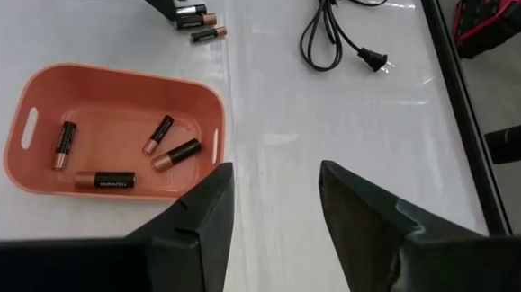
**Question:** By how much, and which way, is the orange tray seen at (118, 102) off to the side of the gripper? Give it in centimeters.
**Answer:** From here, 13.8 centimeters left.

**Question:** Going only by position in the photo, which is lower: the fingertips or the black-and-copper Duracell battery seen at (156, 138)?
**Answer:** In the photo, the fingertips appear lower than the black-and-copper Duracell battery seen at (156, 138).

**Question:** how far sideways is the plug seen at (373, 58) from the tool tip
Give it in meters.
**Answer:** Estimate: 0.152 meters right.

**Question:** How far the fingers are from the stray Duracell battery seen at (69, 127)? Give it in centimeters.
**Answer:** About 23.0 centimeters straight-line.

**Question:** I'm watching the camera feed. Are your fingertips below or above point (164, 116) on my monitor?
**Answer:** In the image, the fingertips are below point (164, 116).

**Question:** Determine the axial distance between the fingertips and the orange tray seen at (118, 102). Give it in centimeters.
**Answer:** Something like 17.4 centimeters.

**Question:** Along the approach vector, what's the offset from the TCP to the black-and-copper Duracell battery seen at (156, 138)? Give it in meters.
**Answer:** About 0.162 meters, forward only.

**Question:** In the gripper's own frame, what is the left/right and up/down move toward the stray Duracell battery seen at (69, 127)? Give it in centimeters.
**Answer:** In the end effector's frame, pointing the fingers straight at the stray Duracell battery seen at (69, 127) calls for a shift of 17.3 centimeters left and 3.3 centimeters down.

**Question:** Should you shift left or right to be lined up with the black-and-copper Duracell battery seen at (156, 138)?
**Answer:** Confirmed: left.

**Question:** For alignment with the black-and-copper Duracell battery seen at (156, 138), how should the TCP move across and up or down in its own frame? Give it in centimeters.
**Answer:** The gripper should go 10.2 centimeters left and 5.0 centimeters down.

